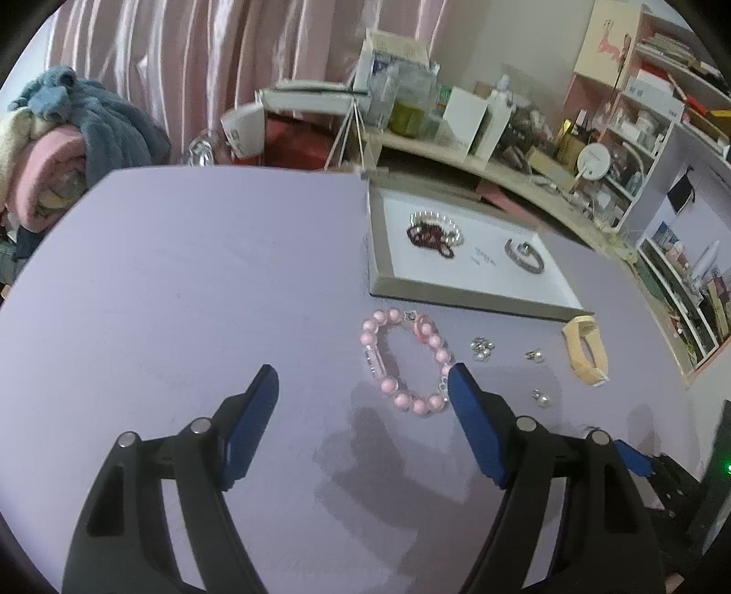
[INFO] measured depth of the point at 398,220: 33.4 cm
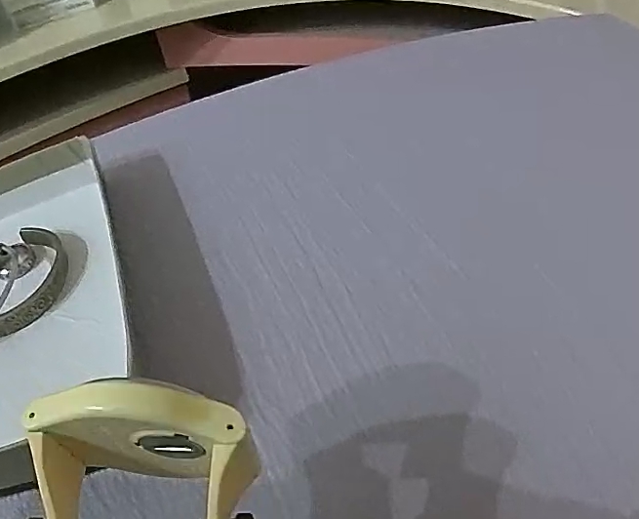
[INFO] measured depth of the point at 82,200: 29.2 cm
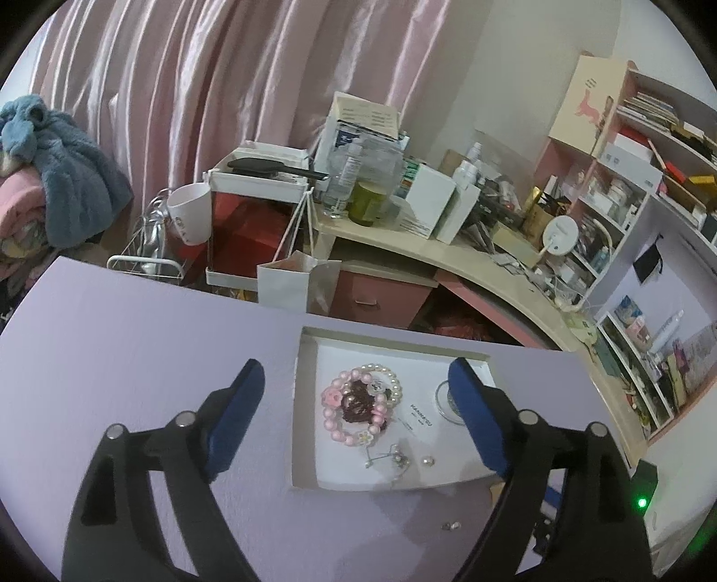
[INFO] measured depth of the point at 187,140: 64.5 cm
